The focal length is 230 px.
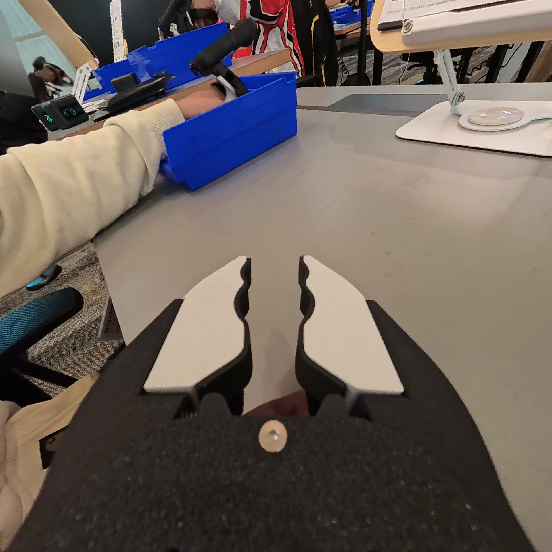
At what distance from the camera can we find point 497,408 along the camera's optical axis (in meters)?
0.135

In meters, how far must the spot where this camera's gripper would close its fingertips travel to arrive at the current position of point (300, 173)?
0.291

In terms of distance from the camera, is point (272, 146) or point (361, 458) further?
point (272, 146)

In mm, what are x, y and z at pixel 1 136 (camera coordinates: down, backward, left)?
(-886, -1470, 1745)

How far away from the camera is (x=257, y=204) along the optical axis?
346 mm

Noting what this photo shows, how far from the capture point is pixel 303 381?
0.246 feet

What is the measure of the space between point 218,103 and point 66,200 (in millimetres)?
308

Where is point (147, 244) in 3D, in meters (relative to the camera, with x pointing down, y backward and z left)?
(-0.046, -0.338, 0.187)

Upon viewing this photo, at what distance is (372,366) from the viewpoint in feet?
0.223

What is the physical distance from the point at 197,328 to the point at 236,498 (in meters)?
0.049

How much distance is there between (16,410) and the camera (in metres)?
0.287

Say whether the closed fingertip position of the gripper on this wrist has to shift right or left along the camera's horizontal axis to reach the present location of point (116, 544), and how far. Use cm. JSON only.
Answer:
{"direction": "left", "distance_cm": 2.4}

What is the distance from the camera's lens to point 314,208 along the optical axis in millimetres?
307

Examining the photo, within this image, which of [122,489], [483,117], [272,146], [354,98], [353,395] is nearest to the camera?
[122,489]

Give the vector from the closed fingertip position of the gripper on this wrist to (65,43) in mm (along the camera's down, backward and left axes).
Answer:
(-841, -703, 767)

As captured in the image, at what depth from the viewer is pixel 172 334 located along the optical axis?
0.254 feet

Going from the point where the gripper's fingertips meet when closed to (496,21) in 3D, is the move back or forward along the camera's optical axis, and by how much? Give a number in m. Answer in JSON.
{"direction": "forward", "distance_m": 0.079}

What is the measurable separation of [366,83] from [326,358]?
312.2 centimetres

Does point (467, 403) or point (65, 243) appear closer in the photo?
point (467, 403)

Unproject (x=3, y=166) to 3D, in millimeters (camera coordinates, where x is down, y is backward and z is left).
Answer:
(-139, -294, 347)

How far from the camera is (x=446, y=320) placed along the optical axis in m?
0.174

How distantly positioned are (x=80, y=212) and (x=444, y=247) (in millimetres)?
475

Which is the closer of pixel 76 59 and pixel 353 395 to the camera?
pixel 353 395

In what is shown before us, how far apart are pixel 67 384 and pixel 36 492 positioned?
1.800 feet

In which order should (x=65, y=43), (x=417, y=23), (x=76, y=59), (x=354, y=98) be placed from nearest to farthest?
(x=417, y=23) → (x=354, y=98) → (x=65, y=43) → (x=76, y=59)

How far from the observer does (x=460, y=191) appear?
0.266m

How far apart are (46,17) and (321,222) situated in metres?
1.253
